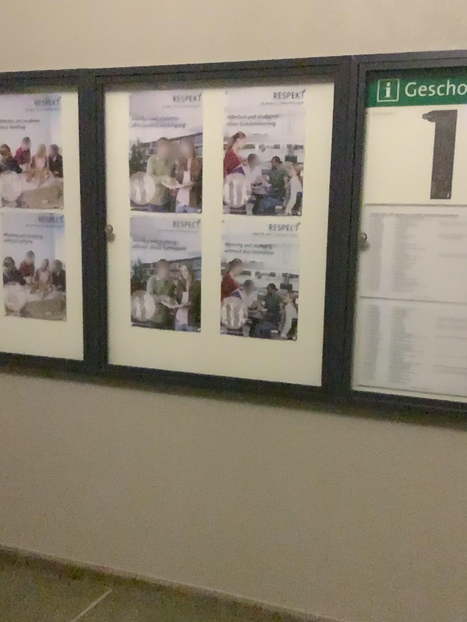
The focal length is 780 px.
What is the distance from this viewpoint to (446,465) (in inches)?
100

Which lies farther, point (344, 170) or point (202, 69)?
point (202, 69)

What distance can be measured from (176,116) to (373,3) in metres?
0.77

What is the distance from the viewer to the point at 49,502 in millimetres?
3224

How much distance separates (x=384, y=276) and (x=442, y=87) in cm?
61

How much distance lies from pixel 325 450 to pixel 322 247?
0.71 metres

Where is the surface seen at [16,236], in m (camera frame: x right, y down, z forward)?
(-0.86, -0.30, 3.14)

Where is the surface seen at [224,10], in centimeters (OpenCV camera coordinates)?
(-3, -102, 268)

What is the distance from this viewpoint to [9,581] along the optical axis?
3.09 metres

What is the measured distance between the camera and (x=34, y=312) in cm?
315

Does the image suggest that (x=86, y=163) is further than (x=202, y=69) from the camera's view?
Yes

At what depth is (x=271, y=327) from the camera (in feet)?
9.00

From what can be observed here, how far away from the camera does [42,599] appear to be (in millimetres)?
2953

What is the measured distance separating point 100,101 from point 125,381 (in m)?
1.04

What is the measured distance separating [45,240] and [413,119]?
1.48 m

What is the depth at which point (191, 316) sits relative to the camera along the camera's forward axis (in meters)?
2.86

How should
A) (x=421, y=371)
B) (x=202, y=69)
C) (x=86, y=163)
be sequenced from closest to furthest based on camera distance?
1. (x=421, y=371)
2. (x=202, y=69)
3. (x=86, y=163)

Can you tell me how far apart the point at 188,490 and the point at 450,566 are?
39.3 inches

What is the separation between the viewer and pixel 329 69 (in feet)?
8.25

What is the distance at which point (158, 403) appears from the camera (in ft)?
9.70

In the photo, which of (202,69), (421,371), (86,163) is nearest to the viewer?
(421,371)

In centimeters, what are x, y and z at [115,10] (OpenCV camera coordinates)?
(-42, -107, 284)
